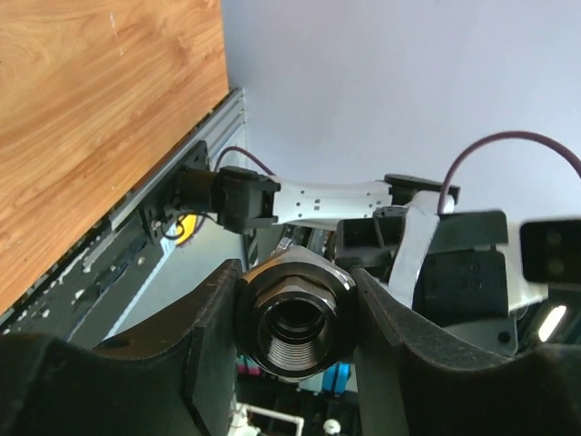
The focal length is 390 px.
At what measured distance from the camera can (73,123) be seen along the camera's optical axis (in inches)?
14.76

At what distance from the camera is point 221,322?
3.85 inches

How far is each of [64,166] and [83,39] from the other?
0.396 ft

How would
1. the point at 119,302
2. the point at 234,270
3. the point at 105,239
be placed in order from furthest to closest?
the point at 119,302
the point at 105,239
the point at 234,270

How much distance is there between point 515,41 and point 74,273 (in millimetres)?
730

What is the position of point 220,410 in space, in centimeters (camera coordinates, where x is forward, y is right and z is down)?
(9.7, -1.8, 4.8)

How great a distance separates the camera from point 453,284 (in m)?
0.235

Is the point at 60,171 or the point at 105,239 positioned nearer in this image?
the point at 60,171

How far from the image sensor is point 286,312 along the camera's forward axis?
124 millimetres

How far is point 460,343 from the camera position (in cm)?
7.3

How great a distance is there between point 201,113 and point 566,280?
553 mm

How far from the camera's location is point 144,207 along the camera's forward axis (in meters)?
0.504

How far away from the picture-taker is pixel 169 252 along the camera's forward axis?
59.7 cm

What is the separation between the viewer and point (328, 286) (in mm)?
120

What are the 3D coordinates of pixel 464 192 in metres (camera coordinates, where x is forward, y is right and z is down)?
(0.825, 0.370, -0.055)

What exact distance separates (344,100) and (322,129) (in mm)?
78

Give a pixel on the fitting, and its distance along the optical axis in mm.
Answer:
[295,313], 124 mm

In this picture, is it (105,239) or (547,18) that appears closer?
(105,239)
